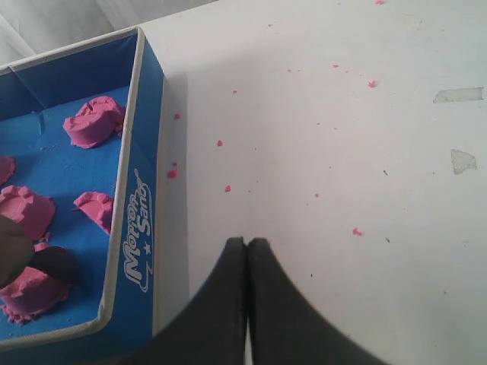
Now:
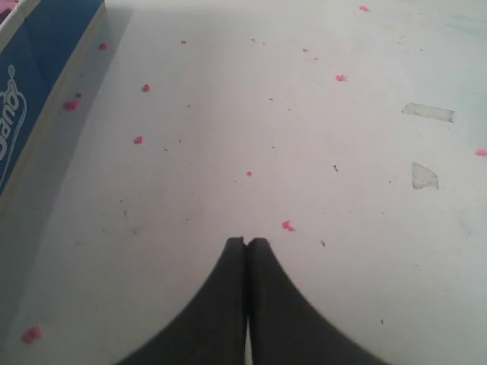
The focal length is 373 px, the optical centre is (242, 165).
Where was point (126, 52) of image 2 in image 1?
[195, 115]
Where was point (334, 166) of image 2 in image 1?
[383, 171]
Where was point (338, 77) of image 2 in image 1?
[370, 84]
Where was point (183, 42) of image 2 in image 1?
[235, 91]
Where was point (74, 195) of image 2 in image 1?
[199, 244]
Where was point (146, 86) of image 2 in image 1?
[219, 142]
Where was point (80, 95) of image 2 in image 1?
[175, 163]
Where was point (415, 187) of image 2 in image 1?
[456, 173]
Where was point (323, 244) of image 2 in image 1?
[388, 241]
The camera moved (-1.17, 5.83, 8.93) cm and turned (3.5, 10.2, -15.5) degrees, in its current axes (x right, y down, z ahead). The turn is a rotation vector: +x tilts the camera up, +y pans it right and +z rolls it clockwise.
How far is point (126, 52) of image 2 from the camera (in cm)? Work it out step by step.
Same point in image 1: (195, 115)
Lens distortion: small
Corrected for the turn = (195, 115) rotated by (-3.5, -10.2, 15.5) degrees = (139, 116)
Shift in y = 116 - 52 = 64 px
Pixels from centre = 116 - 165 = -49 px
Depth = (focal length · move down - pixels from centre · move ahead) / shift = (373 · 5.83 - (-49) · 8.93) / 64 = (2174.59 - (-437.57)) / 64 = 2612.16 / 64 = 40.8 cm
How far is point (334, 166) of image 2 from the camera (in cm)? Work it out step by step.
Same point in image 1: (383, 171)
Lens distortion: small
Corrected for the turn = (383, 171) rotated by (-3.5, -10.2, 15.5) degrees = (303, 220)
Shift in y = 220 - 166 = 54 px
Pixels from centre = 220 - 165 = 55 px
Depth = (focal length · move down - pixels from centre · move ahead) / shift = (373 · 5.83 - 55 · 8.93) / 54 = (2174.59 - 491.15) / 54 = 1683.44 / 54 = 31.2 cm
